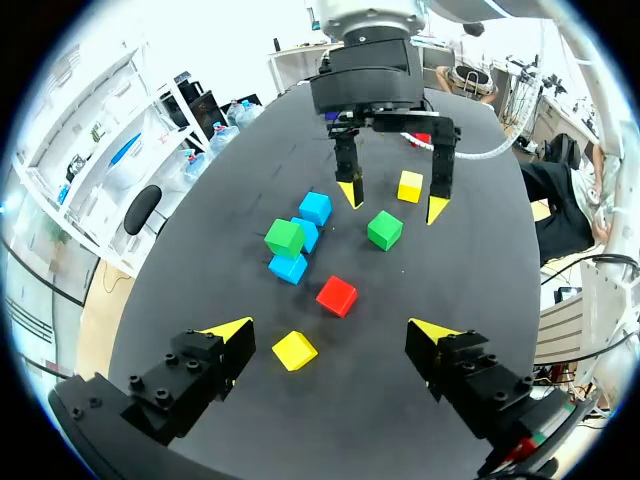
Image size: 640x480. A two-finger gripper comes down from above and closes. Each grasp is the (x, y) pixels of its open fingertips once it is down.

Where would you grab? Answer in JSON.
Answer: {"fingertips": [[268, 249], [308, 260]]}

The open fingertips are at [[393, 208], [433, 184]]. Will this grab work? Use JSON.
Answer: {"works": true}

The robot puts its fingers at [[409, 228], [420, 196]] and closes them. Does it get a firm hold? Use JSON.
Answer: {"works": false, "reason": "finger_hits_object"}

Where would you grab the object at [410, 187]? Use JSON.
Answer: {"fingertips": [[392, 187], [426, 195]]}

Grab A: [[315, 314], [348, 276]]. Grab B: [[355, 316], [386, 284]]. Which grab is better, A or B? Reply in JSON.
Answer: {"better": "A", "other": "finger_hits_object"}

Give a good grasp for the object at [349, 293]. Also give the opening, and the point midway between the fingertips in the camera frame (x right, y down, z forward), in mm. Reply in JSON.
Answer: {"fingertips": [[318, 288], [359, 311]], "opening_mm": 52, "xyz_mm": [10, 60, 223]}

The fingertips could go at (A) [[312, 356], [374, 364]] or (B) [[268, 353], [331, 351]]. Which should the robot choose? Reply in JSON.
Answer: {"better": "B", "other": "finger_hits_object"}

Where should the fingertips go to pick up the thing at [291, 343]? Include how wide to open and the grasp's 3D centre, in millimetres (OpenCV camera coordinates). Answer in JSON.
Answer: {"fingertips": [[280, 365], [317, 336]], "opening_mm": 53, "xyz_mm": [-33, 114, 201]}

